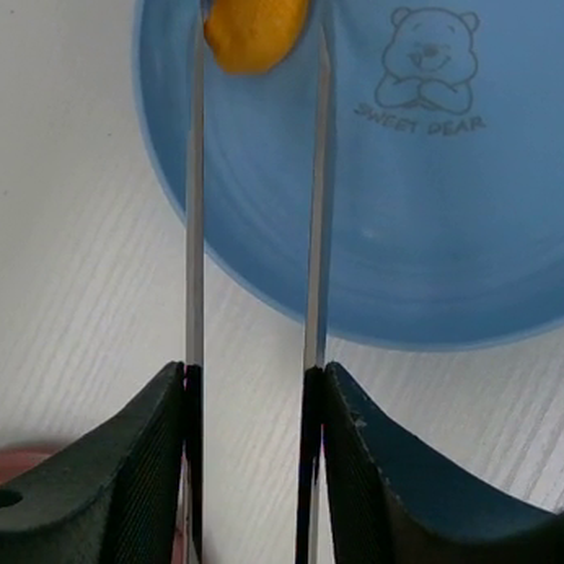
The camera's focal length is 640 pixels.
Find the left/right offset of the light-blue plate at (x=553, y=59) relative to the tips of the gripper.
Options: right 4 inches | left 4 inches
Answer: right 4 inches
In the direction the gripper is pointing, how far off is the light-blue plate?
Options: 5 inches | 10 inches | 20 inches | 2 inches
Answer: 5 inches
